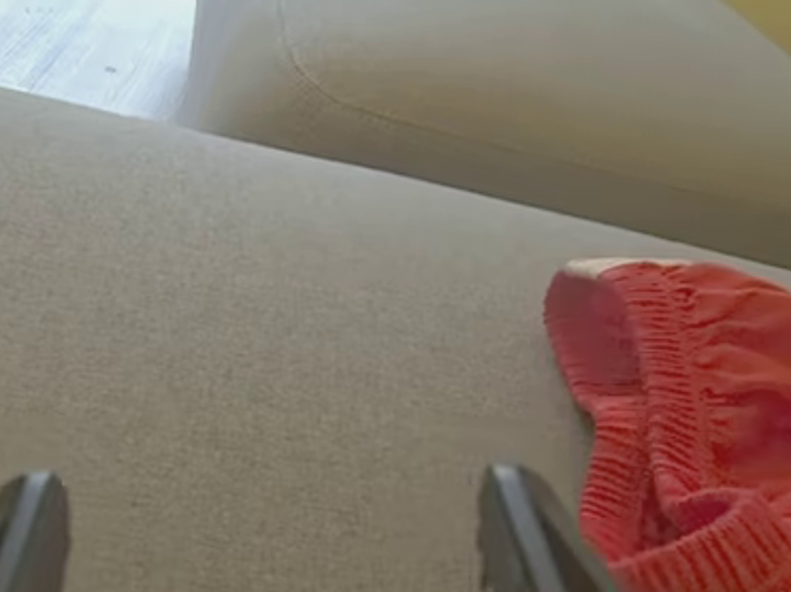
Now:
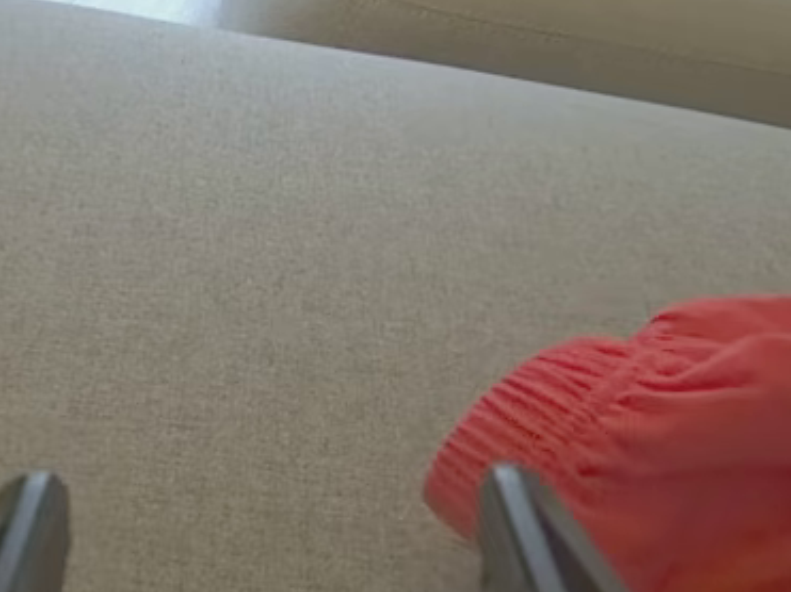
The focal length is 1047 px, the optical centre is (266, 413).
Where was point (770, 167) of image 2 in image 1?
hidden
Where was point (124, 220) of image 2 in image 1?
[88, 309]
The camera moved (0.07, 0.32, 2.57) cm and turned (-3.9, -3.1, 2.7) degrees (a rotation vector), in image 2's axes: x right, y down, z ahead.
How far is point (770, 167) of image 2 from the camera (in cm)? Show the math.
In image 1: hidden, so can't triangulate
Estimated depth ~ 39.4 cm
